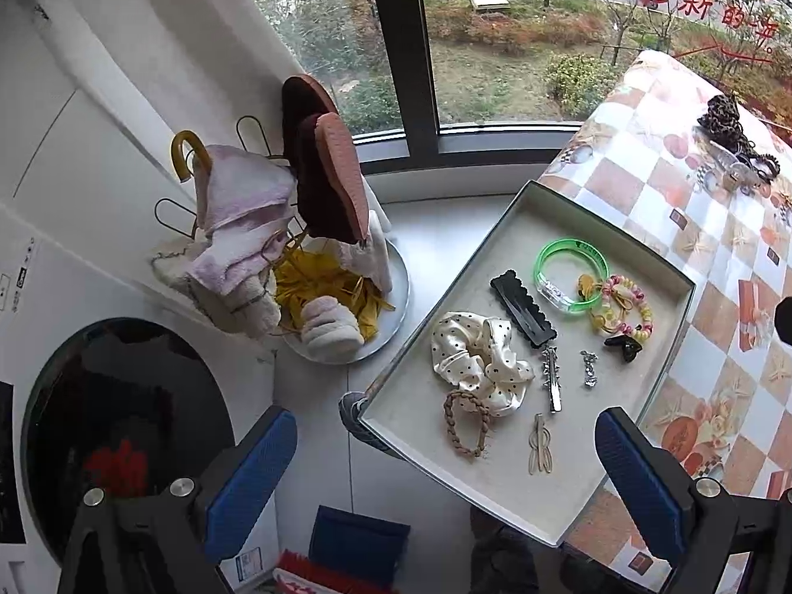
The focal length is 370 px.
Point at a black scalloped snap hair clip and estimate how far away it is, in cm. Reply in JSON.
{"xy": [528, 318], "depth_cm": 34.1}
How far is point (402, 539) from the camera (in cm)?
73.5
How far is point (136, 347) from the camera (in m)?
0.448
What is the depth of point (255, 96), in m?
0.479
